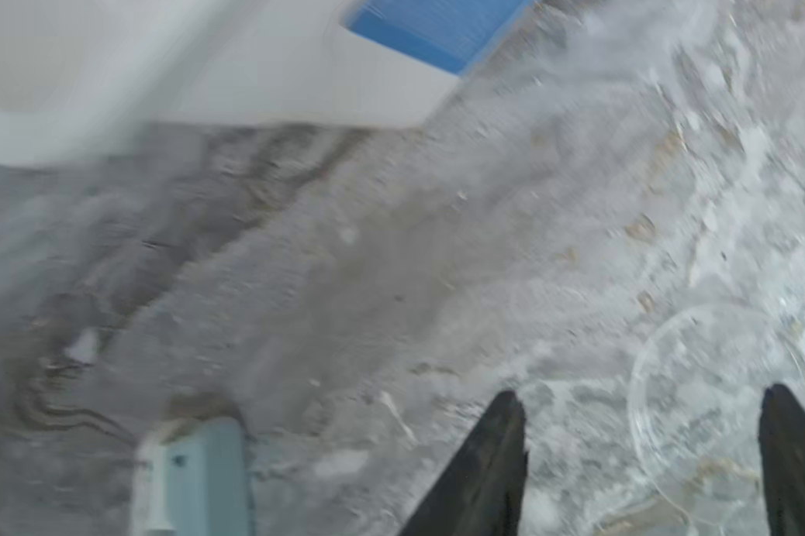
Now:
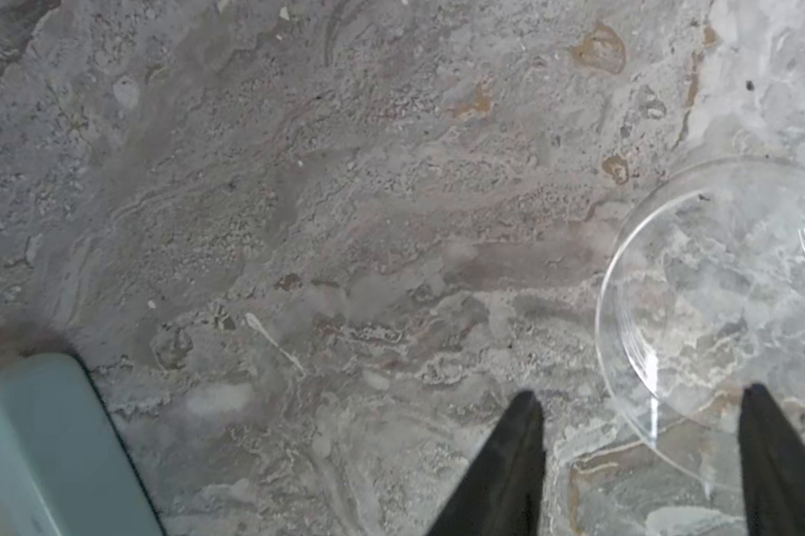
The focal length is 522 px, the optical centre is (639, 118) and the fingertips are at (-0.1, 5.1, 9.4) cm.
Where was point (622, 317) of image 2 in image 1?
[642, 403]
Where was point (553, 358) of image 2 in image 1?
[593, 433]
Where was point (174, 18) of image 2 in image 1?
[393, 192]
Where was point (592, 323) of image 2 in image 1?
[622, 407]
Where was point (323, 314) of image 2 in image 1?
[438, 394]
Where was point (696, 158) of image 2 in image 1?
[693, 297]
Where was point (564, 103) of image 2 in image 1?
[619, 259]
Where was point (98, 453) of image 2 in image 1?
[233, 508]
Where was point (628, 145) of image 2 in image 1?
[653, 286]
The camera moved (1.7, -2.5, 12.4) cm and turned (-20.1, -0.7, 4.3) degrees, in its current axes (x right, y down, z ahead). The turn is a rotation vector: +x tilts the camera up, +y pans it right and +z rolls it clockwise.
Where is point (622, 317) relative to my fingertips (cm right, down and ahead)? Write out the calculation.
Match in image 1: (642, 403)
Lens distortion: small, but non-square pixels can throw off triangulation
Depth ≈ 16.8 cm
Right of the camera ≈ -0.5 cm
Down from the camera ≈ 6.0 cm
Offset = (right, down, depth) - fingertips = (-0.5, 6.0, 16.8) - (-0.1, 5.1, 9.4) = (-0.4, 0.9, 7.4) cm
Would the fingertips close on that exact spot? no
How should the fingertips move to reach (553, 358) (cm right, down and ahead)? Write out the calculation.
Match in image 1: (593, 433)
Lens distortion: small, but non-square pixels can throw off triangulation
Depth ≈ 17.5 cm
Right of the camera ≈ -2.9 cm
Down from the camera ≈ 7.5 cm
Offset = (right, down, depth) - fingertips = (-2.9, 7.5, 17.5) - (-0.1, 5.1, 9.4) = (-2.8, 2.4, 8.1) cm
Would the fingertips close on that exact spot? no
